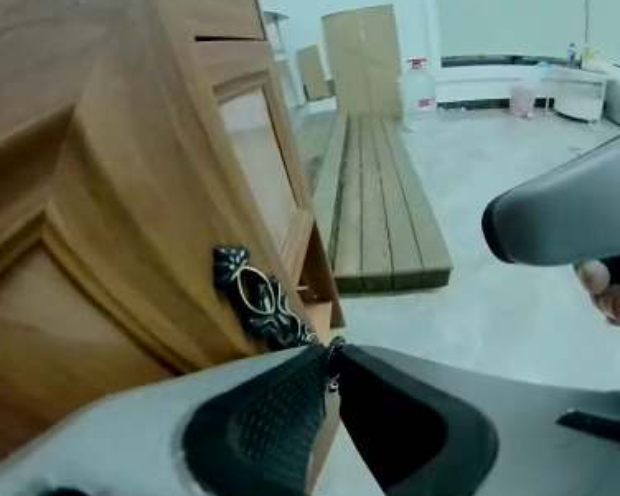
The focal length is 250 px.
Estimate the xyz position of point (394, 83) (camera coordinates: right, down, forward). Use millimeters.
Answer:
(712, -1401, 1769)

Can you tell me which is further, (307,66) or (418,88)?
(307,66)

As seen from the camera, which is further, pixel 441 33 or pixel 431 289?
pixel 441 33

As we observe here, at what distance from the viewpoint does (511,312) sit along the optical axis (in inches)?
21.78

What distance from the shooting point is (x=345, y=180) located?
3.612ft

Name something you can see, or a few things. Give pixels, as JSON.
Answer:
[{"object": "ajar cabinet door", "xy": [15, 300]}]

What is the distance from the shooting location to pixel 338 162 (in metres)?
1.04

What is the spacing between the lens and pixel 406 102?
5.035ft

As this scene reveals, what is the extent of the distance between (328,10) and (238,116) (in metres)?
2.22

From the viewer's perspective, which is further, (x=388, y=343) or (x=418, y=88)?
(x=418, y=88)

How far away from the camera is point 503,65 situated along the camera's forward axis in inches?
58.59

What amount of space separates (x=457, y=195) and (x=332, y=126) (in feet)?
3.15

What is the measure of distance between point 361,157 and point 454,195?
0.53 metres

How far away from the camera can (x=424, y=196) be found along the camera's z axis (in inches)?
34.30

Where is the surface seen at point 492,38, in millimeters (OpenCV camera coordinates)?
(1582, -1817, 1397)

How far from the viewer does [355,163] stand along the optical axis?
47.56 inches

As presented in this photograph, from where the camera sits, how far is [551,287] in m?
0.55

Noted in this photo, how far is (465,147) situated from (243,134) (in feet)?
5.11
